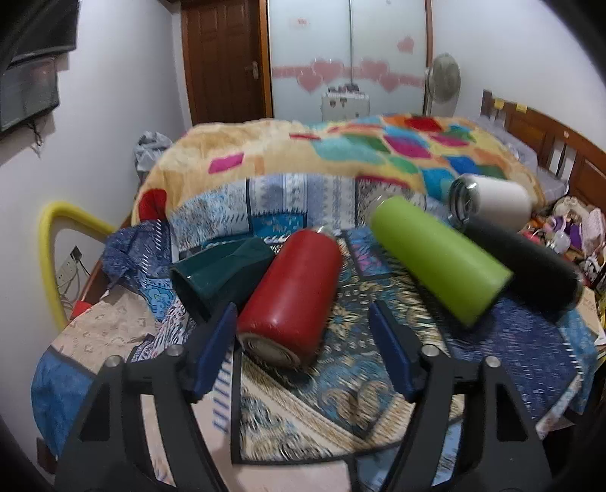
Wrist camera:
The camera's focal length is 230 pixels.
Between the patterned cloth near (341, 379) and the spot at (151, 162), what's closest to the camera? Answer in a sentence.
It looks like the patterned cloth near (341, 379) is nearer.

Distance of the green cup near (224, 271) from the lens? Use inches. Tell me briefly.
Estimated at 7 inches.

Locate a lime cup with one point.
(439, 257)

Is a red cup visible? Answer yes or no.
yes

